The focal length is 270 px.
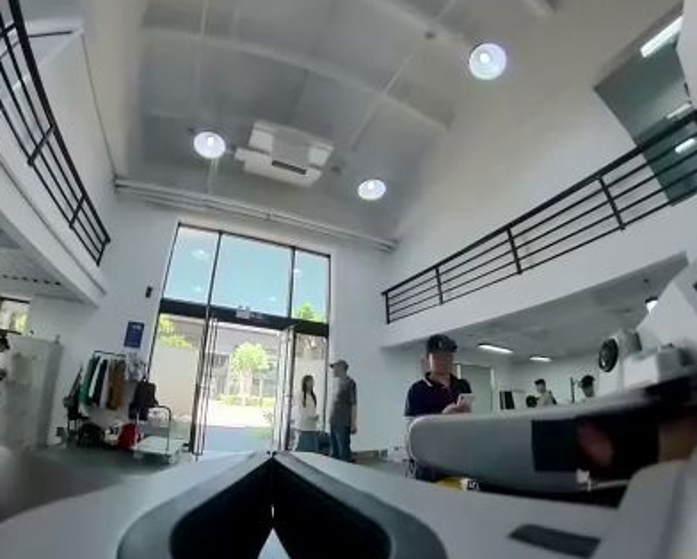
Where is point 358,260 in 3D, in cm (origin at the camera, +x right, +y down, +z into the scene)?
(22.7, -42.7, 627.0)

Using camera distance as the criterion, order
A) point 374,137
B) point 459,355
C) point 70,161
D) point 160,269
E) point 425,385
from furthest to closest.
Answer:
point 459,355, point 374,137, point 160,269, point 70,161, point 425,385

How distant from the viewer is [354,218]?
21.060 feet

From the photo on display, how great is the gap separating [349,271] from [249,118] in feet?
11.934

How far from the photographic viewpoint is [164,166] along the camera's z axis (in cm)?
449.4

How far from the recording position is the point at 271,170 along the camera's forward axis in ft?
15.174

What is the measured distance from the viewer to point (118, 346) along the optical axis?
3.069 metres

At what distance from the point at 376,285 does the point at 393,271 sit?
19.95 inches

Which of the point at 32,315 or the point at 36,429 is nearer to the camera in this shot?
the point at 36,429

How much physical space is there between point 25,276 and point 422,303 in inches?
280.53

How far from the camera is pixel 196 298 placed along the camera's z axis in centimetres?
433.4

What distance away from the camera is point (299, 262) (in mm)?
5812

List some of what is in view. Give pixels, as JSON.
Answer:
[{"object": "tall glass doorway", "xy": [244, 339]}]

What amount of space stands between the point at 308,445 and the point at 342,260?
12.767 feet

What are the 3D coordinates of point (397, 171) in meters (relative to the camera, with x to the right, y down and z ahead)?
(1.098, -2.302, 5.865)

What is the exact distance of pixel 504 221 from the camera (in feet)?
13.376

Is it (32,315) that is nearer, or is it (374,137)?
(32,315)

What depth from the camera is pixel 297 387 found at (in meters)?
4.473
